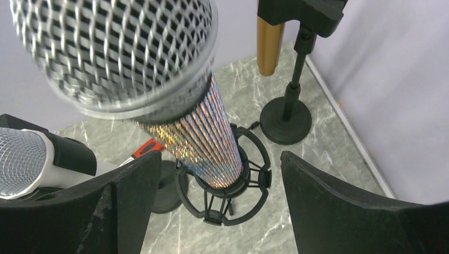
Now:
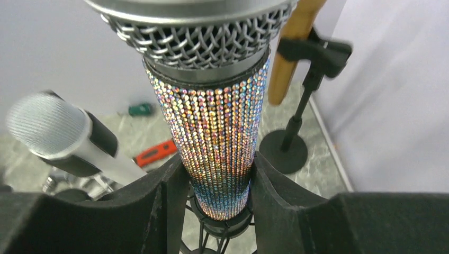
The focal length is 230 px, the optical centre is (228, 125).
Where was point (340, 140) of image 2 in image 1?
[344, 97]
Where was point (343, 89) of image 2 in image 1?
[341, 42]
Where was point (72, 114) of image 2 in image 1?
[25, 144]
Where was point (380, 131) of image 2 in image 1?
[387, 83]
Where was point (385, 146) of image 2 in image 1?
[395, 98]
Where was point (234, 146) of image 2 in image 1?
moved
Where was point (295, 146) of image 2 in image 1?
[297, 112]
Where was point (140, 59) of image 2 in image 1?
hidden
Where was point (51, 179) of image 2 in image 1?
hidden
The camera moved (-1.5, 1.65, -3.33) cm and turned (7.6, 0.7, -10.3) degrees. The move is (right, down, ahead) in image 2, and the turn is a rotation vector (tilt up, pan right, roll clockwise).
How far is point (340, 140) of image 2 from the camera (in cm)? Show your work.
Match in image 1: (344, 97)
Lens distortion: small
With the camera's turn undone = (344, 97) rotated by (-7.6, -0.7, 10.3) degrees = (341, 148)
Parallax in y = 148 − 140 = 8 px, too small to triangulate
Estimated depth ≈ 55.3 cm
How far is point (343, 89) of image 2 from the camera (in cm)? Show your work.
Match in image 1: (341, 42)
Lens distortion: small
With the camera's turn undone = (341, 42) rotated by (-7.6, -0.7, 10.3) degrees = (344, 95)
Parallax in y = 95 − 89 = 6 px, too small to triangulate
Estimated depth ≈ 50.6 cm
